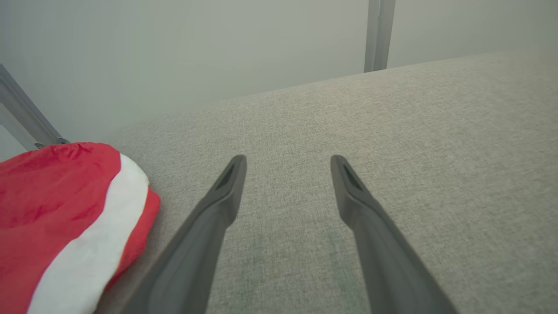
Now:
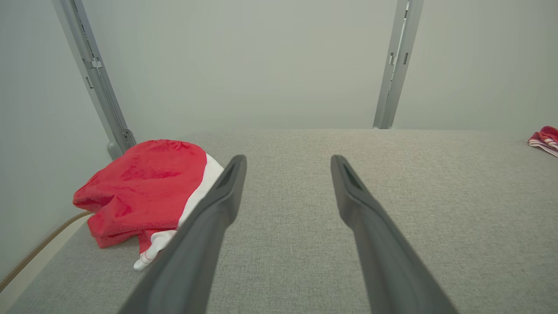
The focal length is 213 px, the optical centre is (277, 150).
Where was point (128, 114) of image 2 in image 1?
[56, 119]
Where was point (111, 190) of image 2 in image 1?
out of view
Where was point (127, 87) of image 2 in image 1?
[40, 84]
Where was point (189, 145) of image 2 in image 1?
[92, 146]
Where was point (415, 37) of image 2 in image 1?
out of view
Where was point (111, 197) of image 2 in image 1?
out of view
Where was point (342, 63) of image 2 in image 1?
out of view
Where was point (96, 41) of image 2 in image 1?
out of view
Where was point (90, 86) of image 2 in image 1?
out of view
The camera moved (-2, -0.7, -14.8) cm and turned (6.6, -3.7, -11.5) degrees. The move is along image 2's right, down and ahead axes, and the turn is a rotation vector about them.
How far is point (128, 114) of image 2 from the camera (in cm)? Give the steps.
In image 1: (56, 119)
Lens distortion: too large to triangulate
Depth by eye ≈ 80.0 cm
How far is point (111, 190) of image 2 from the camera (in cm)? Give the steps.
In image 1: out of view, so can't triangulate
Depth by eye ≈ 24.9 cm
